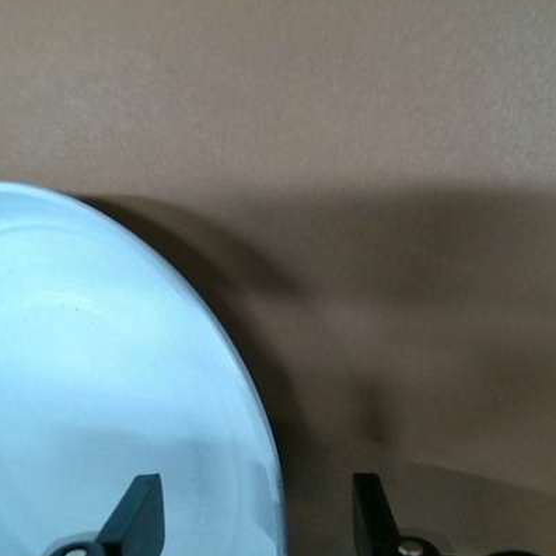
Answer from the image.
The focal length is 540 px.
What would it take, sideways and vertically, for the arm to point at the plate located at (31, 362)?
A: 0.088 m to the right, then 0.032 m down
B: 0.088 m to the right, then 0.032 m up
C: 0.088 m to the left, then 0.032 m up
D: 0.088 m to the left, then 0.032 m down
C
remaining end effector advance to the plate located at (31, 362)?
A: 0.047 m
B: 0.095 m
A
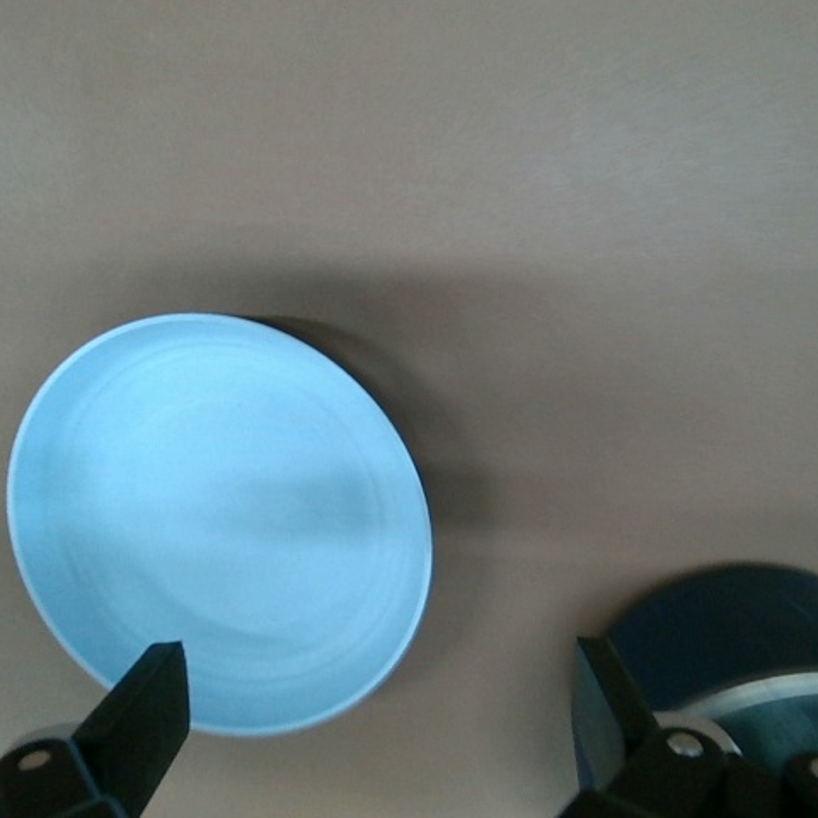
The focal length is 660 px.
What would it take, sideways and vertically, for the arm to point at the light blue plate located at (213, 495)?
A: 0.089 m to the right, then 0.002 m up
B: 0.089 m to the left, then 0.002 m up
B
remaining end effector advance to the light blue plate located at (213, 495)?
A: 0.036 m
B: 0.059 m
C: 0.095 m
D: 0.154 m
D
